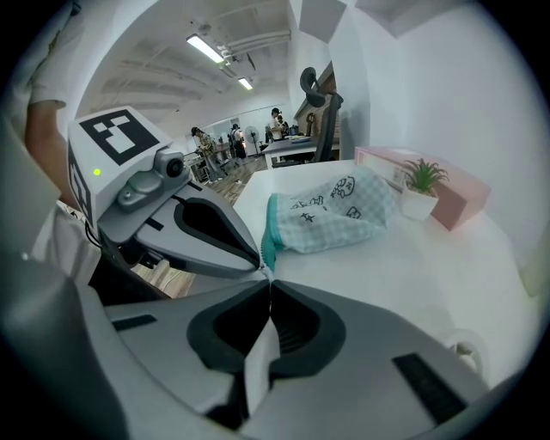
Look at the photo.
Work out whether point x=178, y=179 or point x=345, y=210 is the more distant one. Probably point x=345, y=210.
how far away is point x=365, y=193 from point x=345, y=210 Best guess: 0.034 meters.
So how far away from us is point x=257, y=181 in this picture? 0.386 meters, roughly.
